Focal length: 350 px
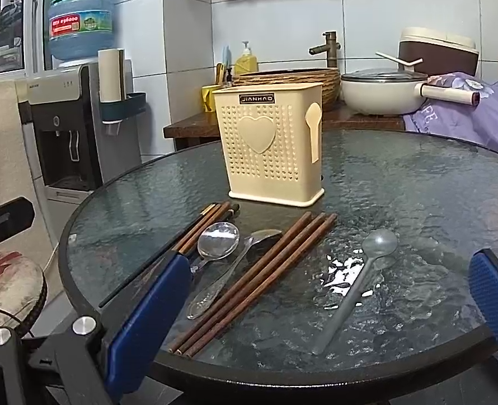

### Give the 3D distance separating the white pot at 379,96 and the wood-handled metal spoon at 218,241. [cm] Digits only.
77.0

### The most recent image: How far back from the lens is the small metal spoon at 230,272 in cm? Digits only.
33.1

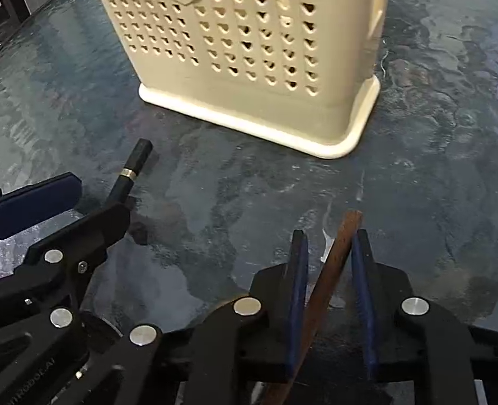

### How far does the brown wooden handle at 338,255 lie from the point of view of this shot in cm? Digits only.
12.6

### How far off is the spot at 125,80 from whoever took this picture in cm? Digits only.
21.6

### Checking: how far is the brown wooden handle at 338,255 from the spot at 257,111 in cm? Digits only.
7.4

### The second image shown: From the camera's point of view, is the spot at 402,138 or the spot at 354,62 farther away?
spot at 402,138

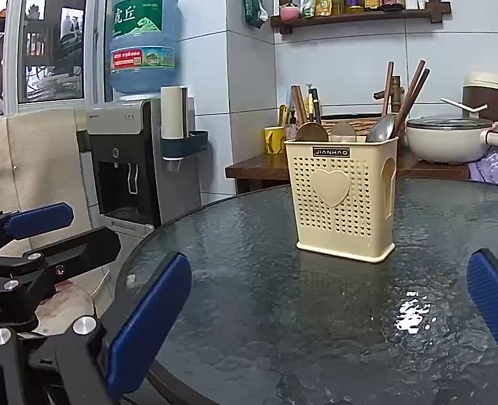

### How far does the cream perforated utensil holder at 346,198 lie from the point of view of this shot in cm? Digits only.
42.5

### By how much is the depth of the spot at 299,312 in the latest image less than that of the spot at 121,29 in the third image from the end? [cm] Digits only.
79.7

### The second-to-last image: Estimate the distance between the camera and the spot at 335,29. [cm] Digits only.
9.7

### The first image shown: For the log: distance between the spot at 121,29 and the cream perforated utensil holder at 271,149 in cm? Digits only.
105.1

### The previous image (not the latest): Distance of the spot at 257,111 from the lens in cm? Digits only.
15.4

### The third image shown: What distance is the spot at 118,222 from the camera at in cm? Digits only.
123.8

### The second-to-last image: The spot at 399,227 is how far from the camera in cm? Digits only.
13.3

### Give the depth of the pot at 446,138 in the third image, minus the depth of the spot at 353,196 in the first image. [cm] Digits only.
37.5

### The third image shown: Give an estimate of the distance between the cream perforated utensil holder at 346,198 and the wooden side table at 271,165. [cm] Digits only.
75.2

